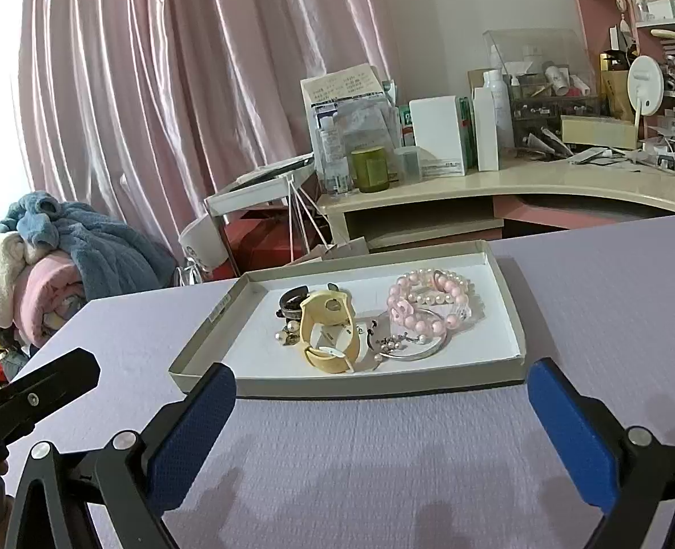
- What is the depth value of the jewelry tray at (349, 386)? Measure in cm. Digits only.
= 23.8
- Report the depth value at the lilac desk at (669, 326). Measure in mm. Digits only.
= 193
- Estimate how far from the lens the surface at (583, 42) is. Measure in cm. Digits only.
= 76.1
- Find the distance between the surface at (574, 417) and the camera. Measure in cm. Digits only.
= 7.0
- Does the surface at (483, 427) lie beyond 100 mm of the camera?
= yes
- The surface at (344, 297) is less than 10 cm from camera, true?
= no
